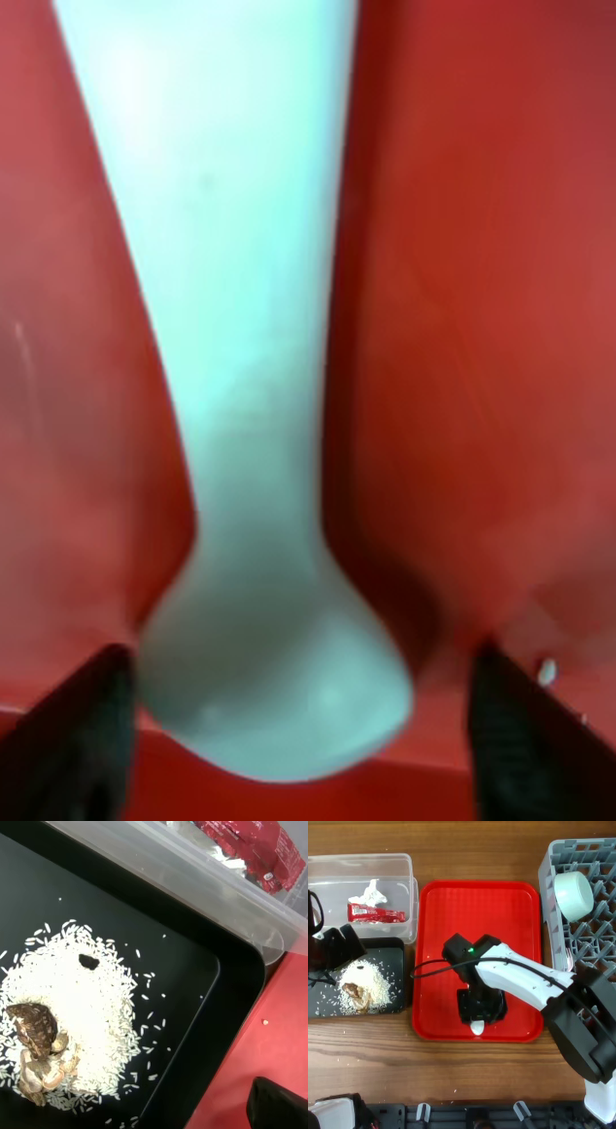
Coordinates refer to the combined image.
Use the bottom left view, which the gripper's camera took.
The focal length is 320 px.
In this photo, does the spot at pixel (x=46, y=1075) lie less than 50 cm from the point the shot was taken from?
Yes

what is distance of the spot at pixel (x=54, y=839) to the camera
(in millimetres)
178 mm

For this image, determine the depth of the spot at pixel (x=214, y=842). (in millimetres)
205 mm

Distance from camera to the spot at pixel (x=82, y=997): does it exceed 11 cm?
Yes

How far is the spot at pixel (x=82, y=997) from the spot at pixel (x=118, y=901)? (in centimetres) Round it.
7 cm

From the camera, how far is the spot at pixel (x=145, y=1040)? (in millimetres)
252 mm

